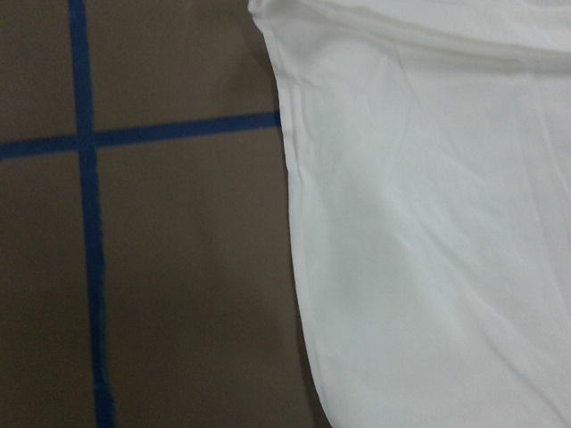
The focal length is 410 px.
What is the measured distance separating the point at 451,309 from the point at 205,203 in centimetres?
14.7

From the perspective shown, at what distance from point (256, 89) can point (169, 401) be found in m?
0.180

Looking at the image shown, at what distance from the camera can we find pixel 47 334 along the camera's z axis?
0.216 metres

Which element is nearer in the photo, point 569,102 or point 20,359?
point 20,359

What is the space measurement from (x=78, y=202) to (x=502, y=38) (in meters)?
0.267

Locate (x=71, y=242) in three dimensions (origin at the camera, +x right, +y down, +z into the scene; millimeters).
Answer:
(-115, 14, 223)

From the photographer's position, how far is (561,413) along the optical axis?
22.2 cm

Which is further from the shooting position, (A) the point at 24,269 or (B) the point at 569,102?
(B) the point at 569,102

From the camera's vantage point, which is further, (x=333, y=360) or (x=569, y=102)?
(x=569, y=102)

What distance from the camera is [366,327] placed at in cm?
22.4

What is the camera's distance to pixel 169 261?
22.6 cm

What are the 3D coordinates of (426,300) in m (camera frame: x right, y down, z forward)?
(0.076, 0.046, 0.226)

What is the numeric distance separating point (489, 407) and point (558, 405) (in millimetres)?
38

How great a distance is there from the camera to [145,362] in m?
0.218

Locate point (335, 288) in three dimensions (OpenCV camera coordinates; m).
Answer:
(0.027, 0.040, 0.229)

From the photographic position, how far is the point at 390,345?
0.223m

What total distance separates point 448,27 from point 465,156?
3.27 inches

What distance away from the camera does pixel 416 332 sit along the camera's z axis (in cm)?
22.4

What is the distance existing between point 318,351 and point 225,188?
103 mm

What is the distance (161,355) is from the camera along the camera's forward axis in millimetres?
219

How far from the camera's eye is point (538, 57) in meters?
0.254
